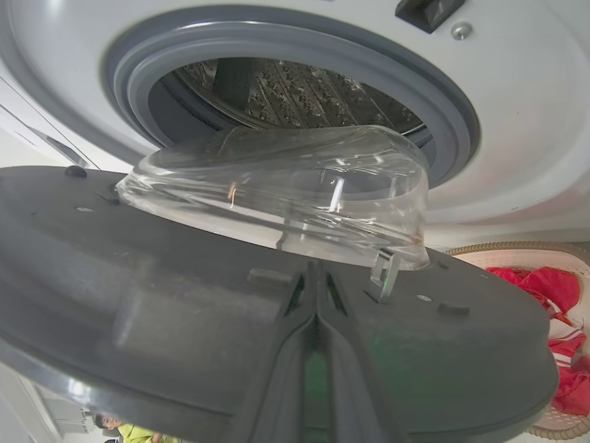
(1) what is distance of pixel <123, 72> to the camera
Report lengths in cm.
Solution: 18.6 centimetres.
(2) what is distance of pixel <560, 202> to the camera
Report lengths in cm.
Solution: 26.4 centimetres.
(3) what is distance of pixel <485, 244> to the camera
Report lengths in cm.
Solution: 43.6 centimetres.
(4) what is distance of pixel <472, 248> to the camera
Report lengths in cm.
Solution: 45.3 centimetres.
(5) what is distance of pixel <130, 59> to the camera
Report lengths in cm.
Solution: 17.1 centimetres.
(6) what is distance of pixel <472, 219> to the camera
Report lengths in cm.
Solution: 36.9 centimetres.
